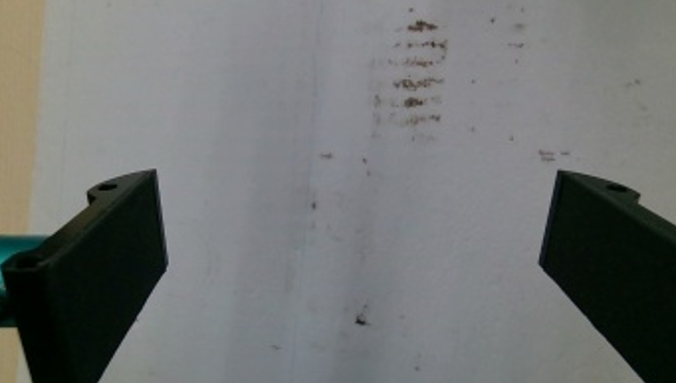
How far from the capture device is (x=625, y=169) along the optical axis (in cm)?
24.2

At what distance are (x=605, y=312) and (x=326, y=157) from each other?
193 millimetres

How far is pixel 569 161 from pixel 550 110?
0.03 m

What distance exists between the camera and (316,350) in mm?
272

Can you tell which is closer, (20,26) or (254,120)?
(254,120)

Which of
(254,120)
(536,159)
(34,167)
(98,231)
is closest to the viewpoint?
(98,231)

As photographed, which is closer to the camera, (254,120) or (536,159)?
(536,159)

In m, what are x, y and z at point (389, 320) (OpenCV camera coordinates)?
(0.031, 0.078, 0.264)

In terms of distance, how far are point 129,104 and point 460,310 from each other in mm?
250

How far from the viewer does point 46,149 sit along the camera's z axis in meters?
0.29

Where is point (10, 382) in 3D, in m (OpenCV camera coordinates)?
(-0.248, 0.145, 0.314)

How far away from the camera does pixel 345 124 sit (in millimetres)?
263

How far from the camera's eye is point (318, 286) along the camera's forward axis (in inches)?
10.62

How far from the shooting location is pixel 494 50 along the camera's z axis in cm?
24.9

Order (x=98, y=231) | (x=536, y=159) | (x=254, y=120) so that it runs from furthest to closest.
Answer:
(x=254, y=120)
(x=536, y=159)
(x=98, y=231)

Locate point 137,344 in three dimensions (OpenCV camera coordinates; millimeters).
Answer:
(-138, 105, 290)

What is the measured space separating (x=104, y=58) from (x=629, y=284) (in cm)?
31.5

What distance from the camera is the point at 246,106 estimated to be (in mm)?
272

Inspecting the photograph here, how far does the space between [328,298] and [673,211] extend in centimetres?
19.6

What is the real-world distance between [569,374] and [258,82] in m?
0.25

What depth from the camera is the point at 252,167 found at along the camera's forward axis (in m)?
0.27

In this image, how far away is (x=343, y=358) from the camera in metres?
0.27

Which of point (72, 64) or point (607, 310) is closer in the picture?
point (607, 310)
